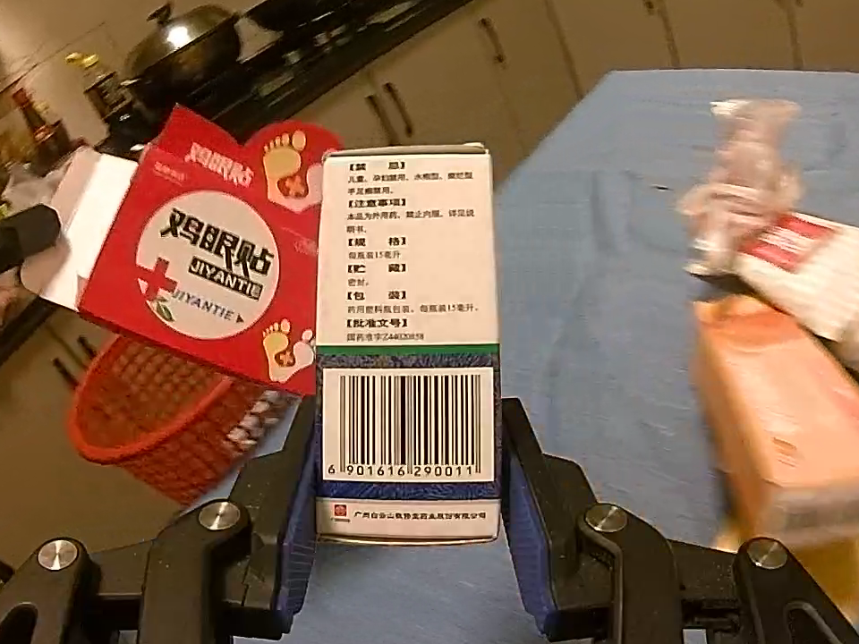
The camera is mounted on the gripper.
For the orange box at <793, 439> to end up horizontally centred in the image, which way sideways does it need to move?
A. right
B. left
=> B. left
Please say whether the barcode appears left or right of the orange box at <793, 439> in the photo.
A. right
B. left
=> B. left
